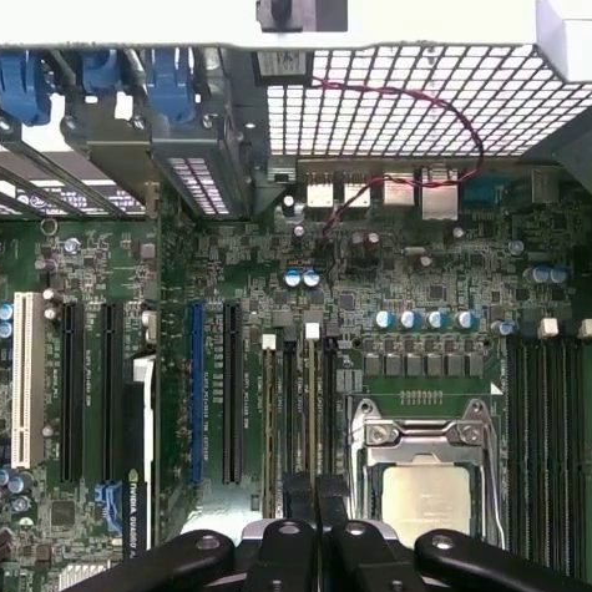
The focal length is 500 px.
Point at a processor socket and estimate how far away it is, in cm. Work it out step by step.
Pixel: (421, 479)
Edges: (350, 472), (497, 472)
Span in the image = 497 − 350 = 147 px
Actual span ≈ 7.4 cm
Distance from the camera = focal length × actual span / span in the image = 500 × 7.4 / 147 = 25.2 cm
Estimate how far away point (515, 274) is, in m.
0.254
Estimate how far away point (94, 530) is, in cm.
24.9
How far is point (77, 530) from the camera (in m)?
0.249
